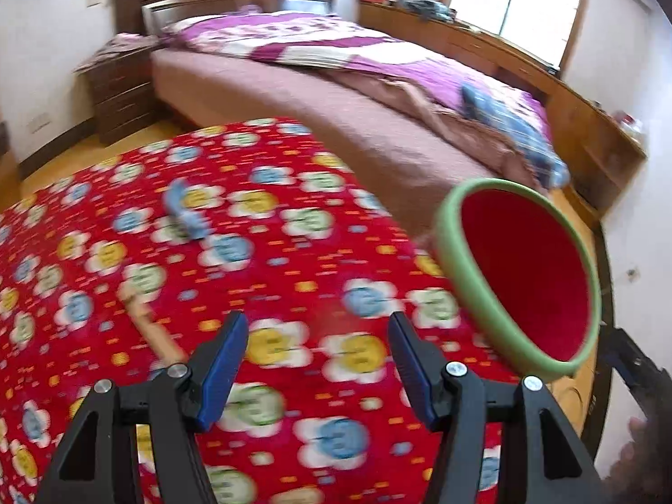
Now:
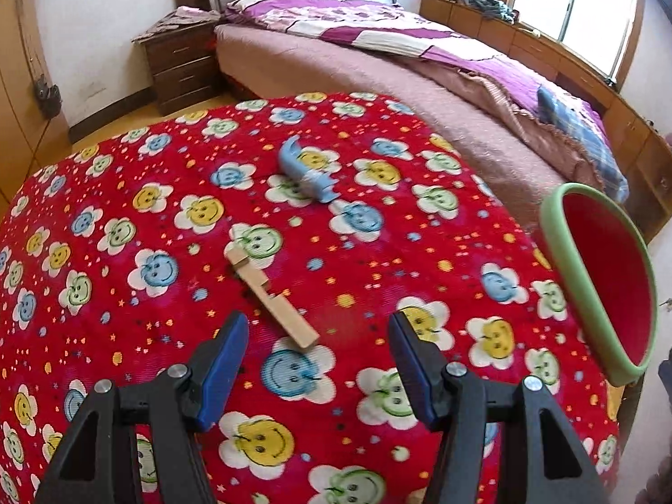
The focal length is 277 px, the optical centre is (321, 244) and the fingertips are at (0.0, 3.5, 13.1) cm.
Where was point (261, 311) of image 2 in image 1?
[145, 338]
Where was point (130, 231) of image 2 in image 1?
[58, 276]
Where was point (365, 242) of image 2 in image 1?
[231, 271]
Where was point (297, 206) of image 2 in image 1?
[178, 244]
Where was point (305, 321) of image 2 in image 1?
[172, 344]
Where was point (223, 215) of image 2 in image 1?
[123, 257]
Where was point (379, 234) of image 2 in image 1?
[245, 263]
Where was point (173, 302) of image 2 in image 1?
[88, 333]
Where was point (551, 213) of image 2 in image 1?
[445, 216]
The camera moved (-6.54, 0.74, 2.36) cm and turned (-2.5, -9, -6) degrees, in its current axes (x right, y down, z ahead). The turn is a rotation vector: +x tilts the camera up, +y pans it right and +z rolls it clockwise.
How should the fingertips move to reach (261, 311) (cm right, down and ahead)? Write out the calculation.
In image 1: (145, 338)
Lens distortion: too large to triangulate
Depth by eye ≈ 15.0 cm
Right of the camera ≈ -3.3 cm
Down from the camera ≈ 3.8 cm
Offset = (right, down, depth) - fingertips = (-3.3, 3.8, 15.0) - (0.0, 3.5, 13.1) = (-3.3, 0.3, 1.9) cm
Between the fingers? no
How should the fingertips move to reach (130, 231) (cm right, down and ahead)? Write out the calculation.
In image 1: (58, 276)
Lens distortion: too large to triangulate
Depth by eye ≈ 17.5 cm
Right of the camera ≈ -14.6 cm
Down from the camera ≈ -1.0 cm
Offset = (right, down, depth) - fingertips = (-14.6, -1.0, 17.5) - (0.0, 3.5, 13.1) = (-14.6, -4.5, 4.4) cm
Between the fingers? no
